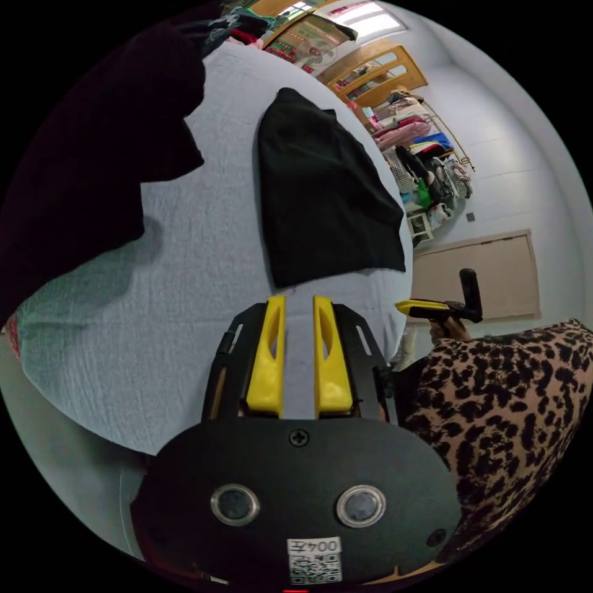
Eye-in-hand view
Along the viewing direction, how far away is the spot at pixel (x=157, y=355)? Measure in meters.
Around 0.126 m.
Along the viewing direction, how far away is the spot at pixel (x=409, y=251)? Measure in meters.
Around 0.671 m.
Along the viewing direction, how far away is the spot at pixel (x=304, y=360)? Measure in meters.
Around 0.238 m.
